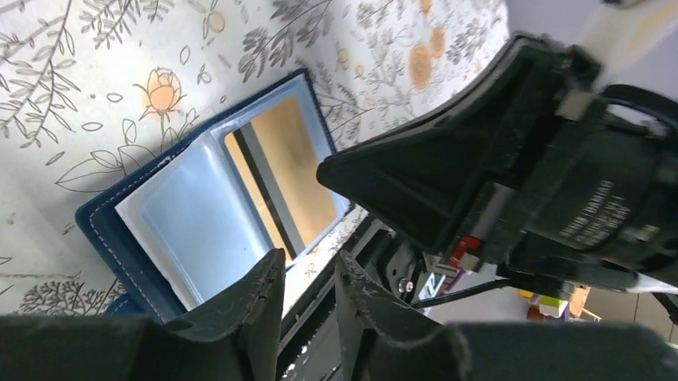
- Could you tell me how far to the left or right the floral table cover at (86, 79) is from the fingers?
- Should be 8.8 cm to the left.
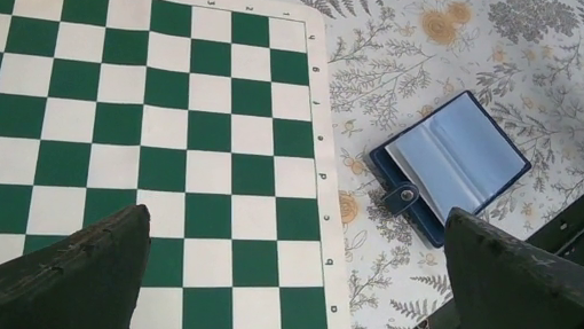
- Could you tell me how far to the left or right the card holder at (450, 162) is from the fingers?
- Should be 14.5 cm to the right.
